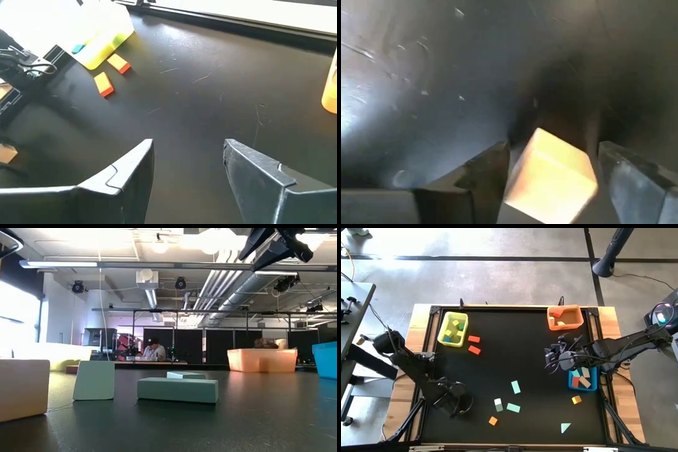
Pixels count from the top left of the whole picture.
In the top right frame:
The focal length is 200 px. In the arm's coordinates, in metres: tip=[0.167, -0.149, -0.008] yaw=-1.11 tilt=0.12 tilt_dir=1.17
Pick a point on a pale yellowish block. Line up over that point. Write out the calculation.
Pale yellowish block: at (550, 184)
Spot straight below the gripper: (557, 149)
Gap right in the image ~ -0.003 m
Gap up in the image ~ -0.002 m
Image right, in the arm's axes = (cos(yaw), sin(yaw)) = (cos(-1.11), sin(-1.11)) = (0.445, -0.896)
Image up, in the arm's axes = (-sin(yaw), cos(yaw)) = (0.896, 0.445)
Move = gap right * image right + gap up * image up = -0.003 * (0.445, -0.896) + (-0.002) * (0.896, 0.445) = (-0.003, 0.002) m
Goal = tip + move = (0.167, -0.149) + (-0.003, 0.002) = (0.164, -0.147) m
Distance to move = sqrt((-0.003)**2 + 0.002**2) = 0.004 m
Lined up to begin with (within 0.02 m)? 0.004 < 0.02, so yes
